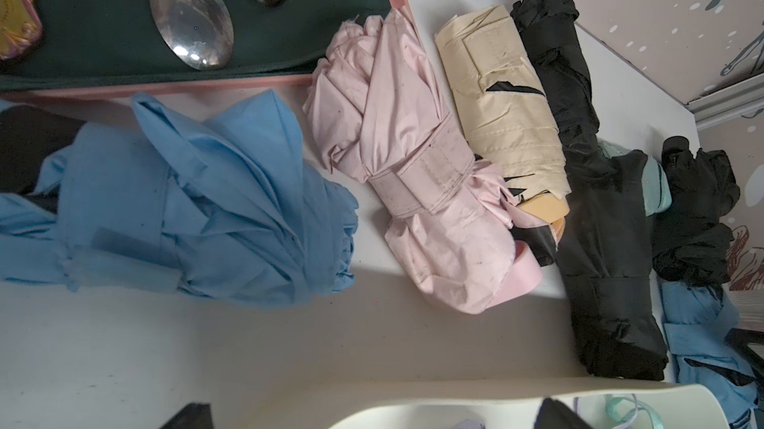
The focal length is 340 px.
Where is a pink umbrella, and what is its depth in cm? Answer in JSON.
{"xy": [416, 174], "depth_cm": 18.5}
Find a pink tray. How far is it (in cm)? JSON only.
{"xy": [105, 90], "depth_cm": 15.4}
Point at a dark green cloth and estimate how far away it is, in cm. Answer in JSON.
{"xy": [105, 32], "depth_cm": 16.2}
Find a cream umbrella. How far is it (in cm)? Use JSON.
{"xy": [500, 100], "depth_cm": 25.6}
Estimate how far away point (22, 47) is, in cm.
14.3
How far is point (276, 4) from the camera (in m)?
0.213
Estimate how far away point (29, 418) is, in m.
0.131
